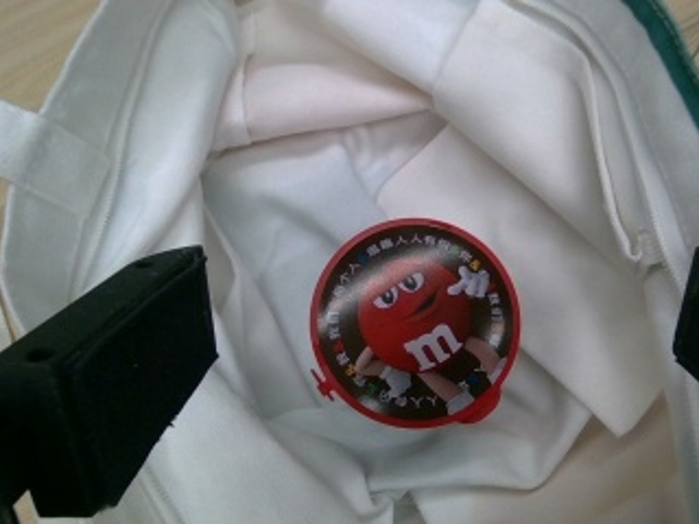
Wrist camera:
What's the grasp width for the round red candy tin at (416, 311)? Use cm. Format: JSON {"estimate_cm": 6.3}
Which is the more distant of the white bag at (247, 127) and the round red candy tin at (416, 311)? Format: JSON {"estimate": "white bag"}
